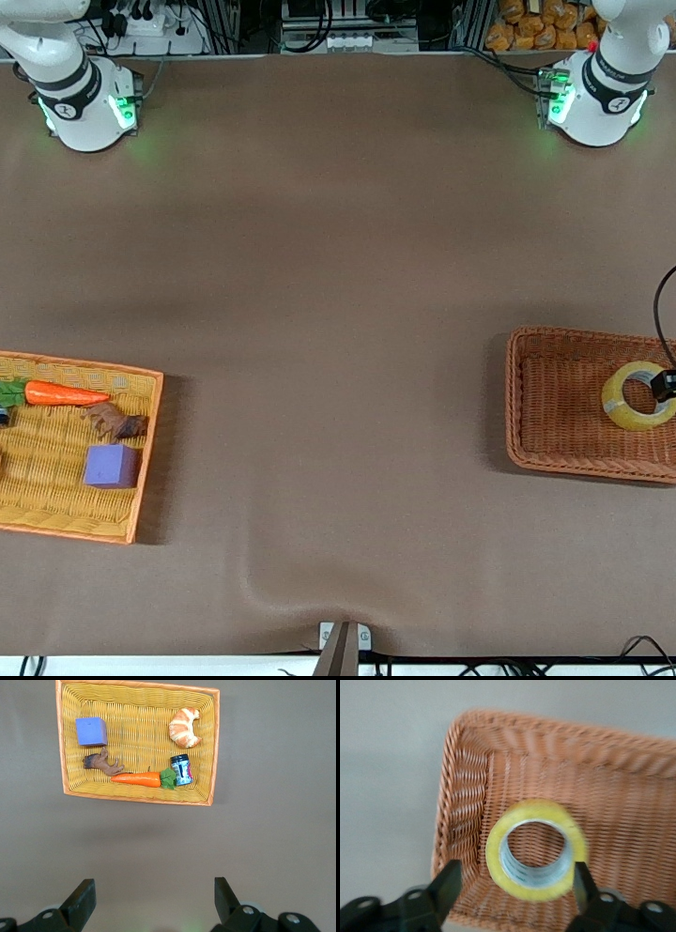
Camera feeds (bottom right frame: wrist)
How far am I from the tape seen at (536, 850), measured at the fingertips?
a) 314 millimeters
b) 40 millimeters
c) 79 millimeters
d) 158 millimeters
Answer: d
